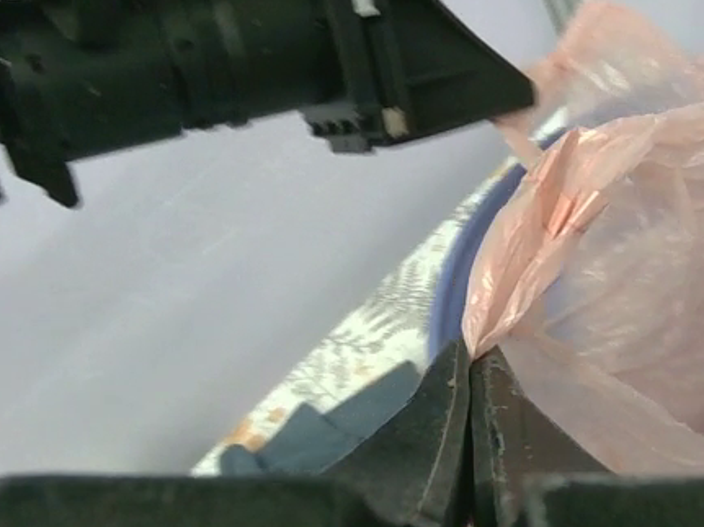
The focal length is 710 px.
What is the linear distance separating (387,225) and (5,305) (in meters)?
0.38

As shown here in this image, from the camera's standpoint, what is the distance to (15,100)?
242mm

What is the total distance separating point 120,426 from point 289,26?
0.60 meters

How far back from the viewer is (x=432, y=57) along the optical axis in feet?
0.96

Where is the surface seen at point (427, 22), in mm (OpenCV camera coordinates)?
(32, -100, 291)

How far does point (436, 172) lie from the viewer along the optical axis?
834 millimetres

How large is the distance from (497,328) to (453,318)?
0.19m

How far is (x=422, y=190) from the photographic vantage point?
2.733ft

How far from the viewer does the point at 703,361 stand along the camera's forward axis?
191mm

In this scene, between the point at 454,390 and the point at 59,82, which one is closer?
the point at 454,390

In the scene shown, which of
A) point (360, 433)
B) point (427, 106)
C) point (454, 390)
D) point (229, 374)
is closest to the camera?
point (454, 390)

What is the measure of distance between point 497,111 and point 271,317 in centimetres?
53.3

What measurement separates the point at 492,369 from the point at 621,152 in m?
0.06

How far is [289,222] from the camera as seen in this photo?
0.77 meters

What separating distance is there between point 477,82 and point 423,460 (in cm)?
24.5

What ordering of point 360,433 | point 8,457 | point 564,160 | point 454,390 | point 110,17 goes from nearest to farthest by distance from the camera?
point 454,390 < point 564,160 < point 110,17 < point 360,433 < point 8,457

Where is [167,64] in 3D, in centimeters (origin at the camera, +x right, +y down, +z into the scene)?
(-6.0, -6.7, 25.2)

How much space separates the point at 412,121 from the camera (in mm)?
275

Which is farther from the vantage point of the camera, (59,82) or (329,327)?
(329,327)

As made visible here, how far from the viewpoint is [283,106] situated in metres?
0.28

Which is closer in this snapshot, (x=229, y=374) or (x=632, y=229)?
(x=632, y=229)

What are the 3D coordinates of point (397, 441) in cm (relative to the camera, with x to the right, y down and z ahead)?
(0.6, 2.3, 9.1)

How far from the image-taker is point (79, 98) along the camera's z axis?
0.25 metres
